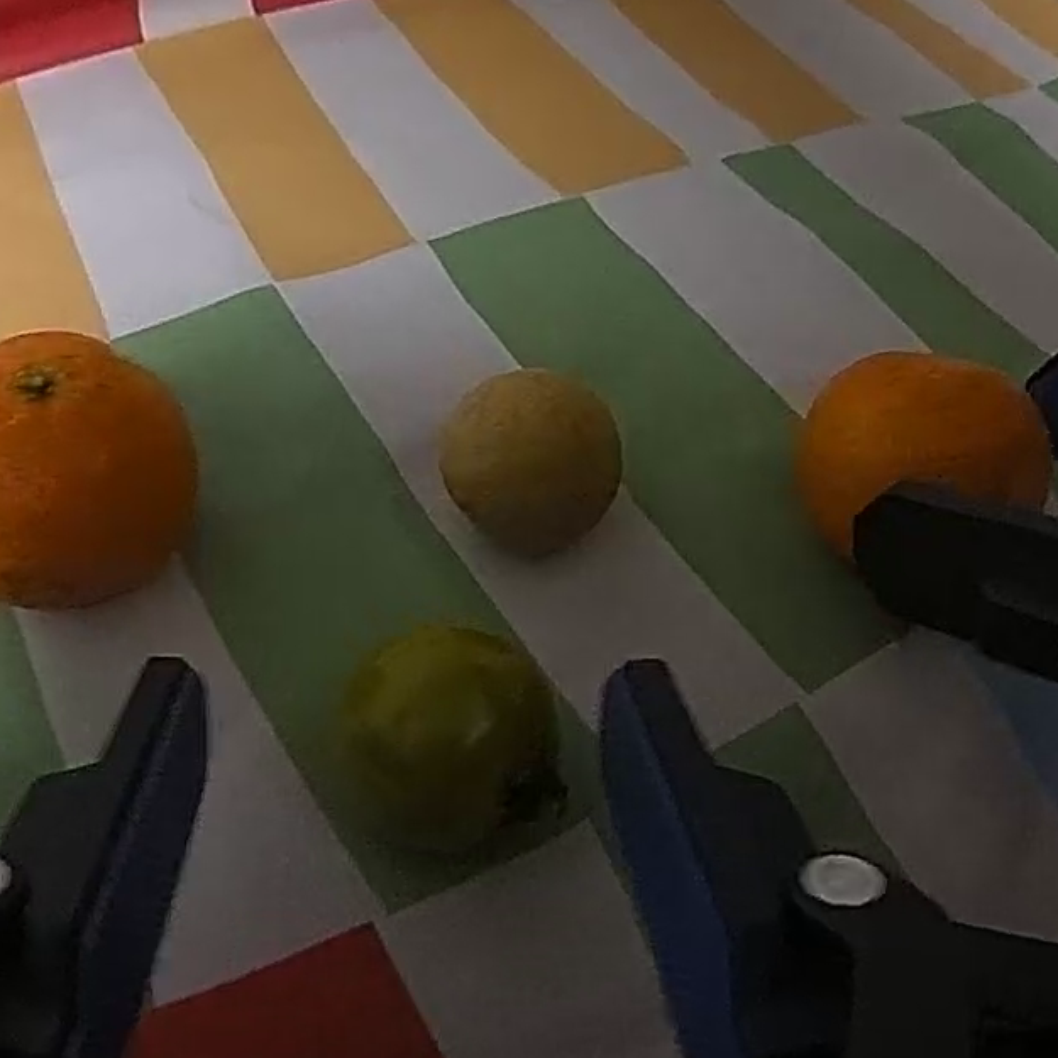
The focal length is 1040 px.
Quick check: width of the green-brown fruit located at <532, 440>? Best guess: 27 mm.
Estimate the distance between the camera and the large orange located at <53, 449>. The camera is 134 mm from the large orange located at <53, 449>.
